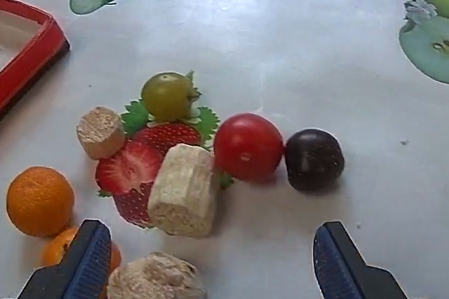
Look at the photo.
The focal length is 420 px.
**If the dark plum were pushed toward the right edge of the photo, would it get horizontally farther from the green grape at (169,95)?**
yes

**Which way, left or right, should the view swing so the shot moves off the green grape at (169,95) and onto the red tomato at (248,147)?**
right

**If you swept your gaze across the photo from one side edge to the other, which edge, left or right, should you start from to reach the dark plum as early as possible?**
right

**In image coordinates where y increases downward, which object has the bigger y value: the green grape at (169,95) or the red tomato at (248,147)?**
the red tomato

